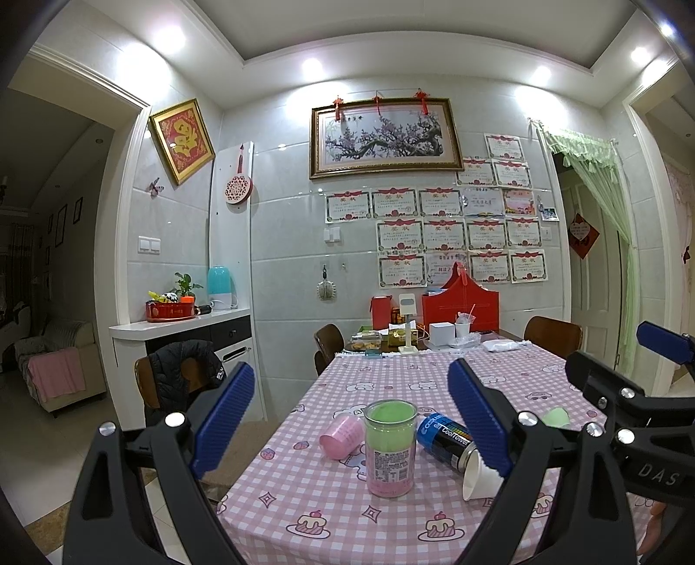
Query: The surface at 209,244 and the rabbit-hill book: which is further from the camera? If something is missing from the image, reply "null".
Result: null
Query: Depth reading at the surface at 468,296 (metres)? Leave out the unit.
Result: 1.27
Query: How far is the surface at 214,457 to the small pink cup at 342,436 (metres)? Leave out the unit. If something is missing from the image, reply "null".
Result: 0.37
